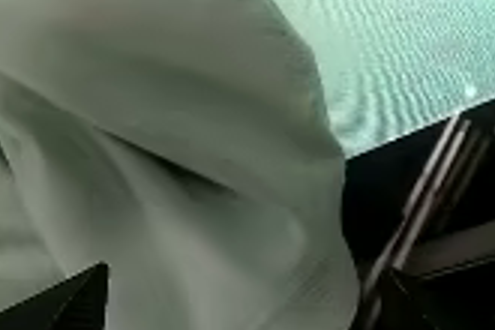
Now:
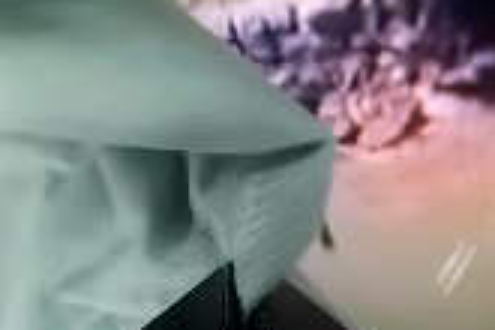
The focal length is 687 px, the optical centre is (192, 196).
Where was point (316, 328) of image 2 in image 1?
on the gripper
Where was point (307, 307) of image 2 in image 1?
on the gripper
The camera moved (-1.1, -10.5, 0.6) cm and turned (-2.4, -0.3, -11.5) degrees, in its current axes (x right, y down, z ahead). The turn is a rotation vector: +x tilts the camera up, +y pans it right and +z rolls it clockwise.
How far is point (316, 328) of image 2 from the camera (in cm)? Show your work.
Same point in image 1: it moves with the camera, so can't triangulate
Depth by eye ≈ 13.4 cm
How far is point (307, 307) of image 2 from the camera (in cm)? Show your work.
Same point in image 1: it moves with the camera, so can't triangulate
Depth by eye ≈ 14.6 cm
